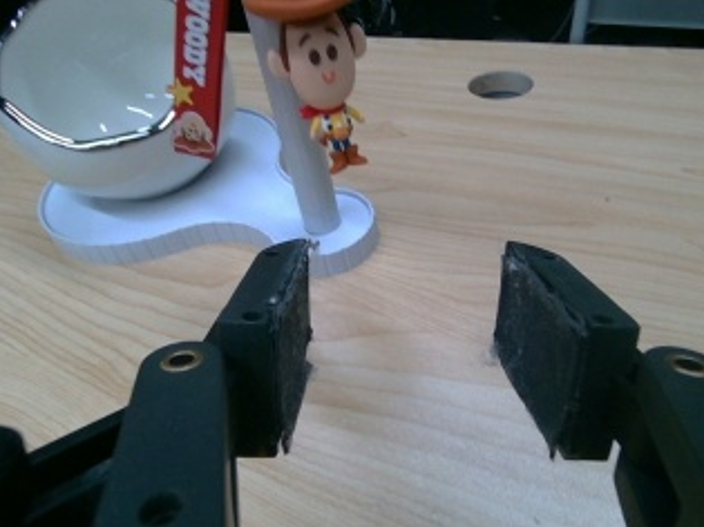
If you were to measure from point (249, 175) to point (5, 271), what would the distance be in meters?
0.16

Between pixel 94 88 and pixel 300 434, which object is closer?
pixel 300 434

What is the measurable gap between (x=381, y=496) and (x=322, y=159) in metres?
0.15

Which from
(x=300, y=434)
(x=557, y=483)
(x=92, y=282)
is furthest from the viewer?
(x=92, y=282)

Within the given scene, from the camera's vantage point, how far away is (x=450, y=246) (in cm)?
25.5

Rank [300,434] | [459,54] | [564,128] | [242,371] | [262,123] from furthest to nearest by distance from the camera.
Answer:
[459,54], [262,123], [564,128], [300,434], [242,371]

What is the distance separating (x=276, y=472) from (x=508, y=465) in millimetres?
86

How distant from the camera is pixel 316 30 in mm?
164

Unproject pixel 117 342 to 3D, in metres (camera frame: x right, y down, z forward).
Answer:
(-0.117, 0.040, 0.244)

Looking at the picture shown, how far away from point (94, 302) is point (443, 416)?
0.648ft

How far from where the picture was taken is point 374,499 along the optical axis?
0.17 metres

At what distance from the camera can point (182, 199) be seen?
0.31m

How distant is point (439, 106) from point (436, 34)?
1.69m

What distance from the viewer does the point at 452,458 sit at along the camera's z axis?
176 millimetres

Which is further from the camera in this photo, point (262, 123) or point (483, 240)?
point (262, 123)

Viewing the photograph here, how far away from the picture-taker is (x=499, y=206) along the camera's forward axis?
0.895 ft

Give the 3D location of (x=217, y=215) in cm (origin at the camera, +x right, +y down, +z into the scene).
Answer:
(-7.8, -2.8, 28.6)

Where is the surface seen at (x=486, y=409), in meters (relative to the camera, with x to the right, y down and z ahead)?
(0.052, 0.057, 0.187)

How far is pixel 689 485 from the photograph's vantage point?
53 millimetres

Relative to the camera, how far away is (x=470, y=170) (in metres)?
0.30

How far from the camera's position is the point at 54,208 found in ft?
1.06

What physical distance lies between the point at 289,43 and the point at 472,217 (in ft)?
0.47

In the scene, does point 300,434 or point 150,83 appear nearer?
point 300,434
